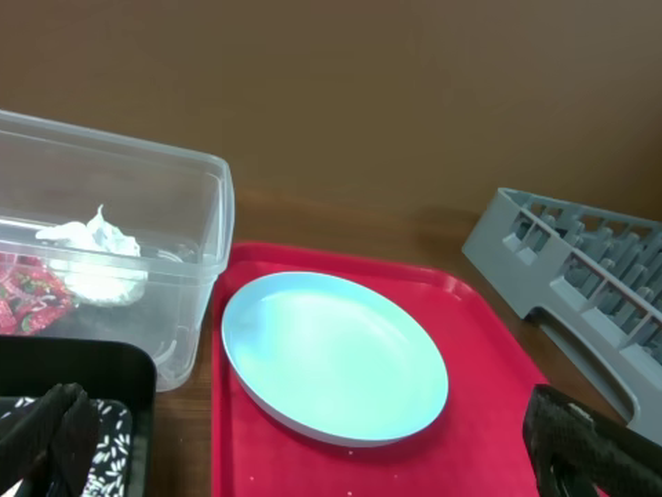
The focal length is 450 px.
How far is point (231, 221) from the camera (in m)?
0.307
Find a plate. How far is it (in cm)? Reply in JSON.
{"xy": [335, 359], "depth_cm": 36.8}
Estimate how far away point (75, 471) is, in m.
0.088
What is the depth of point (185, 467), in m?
0.256
